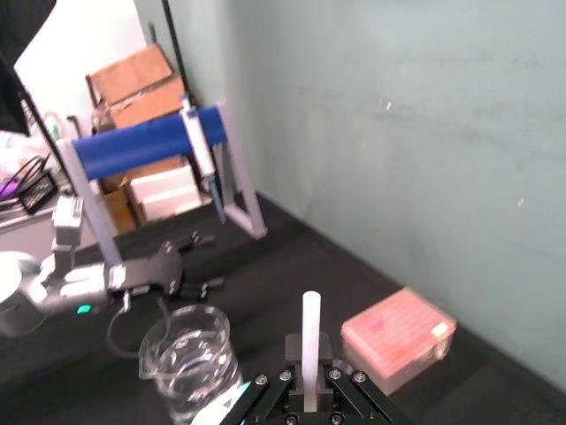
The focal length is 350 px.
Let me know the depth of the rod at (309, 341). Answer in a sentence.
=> In camera coordinates, the rod at (309, 341) has a depth of 14.7 centimetres.
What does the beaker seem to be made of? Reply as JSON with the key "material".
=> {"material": "glass"}
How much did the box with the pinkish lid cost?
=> Can't tell from the photo.
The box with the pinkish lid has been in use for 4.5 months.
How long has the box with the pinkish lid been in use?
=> 4.5 months
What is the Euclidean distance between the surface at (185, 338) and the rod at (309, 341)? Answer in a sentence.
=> Going straight from the surface at (185, 338) to the rod at (309, 341) covers 30.6 centimetres.
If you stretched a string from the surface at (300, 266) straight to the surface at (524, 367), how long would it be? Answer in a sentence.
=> The estimated distance from the surface at (524, 367) to the surface at (300, 266) is 35.7 centimetres.
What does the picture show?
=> A gripper holds a white stick over a dark table with a glass beaker, a pinkish-lidded box, another robot arm and a stand with a blue bar.
